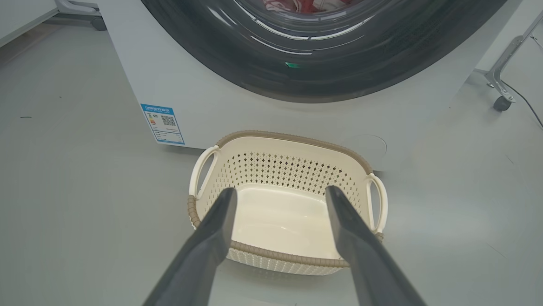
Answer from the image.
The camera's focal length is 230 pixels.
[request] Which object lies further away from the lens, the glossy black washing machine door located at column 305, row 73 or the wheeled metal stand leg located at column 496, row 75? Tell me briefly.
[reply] The wheeled metal stand leg is deeper.
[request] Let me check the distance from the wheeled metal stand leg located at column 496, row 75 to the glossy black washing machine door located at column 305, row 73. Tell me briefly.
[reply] approx 91.7 cm
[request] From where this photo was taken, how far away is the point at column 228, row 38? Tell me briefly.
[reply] Around 29.1 cm.
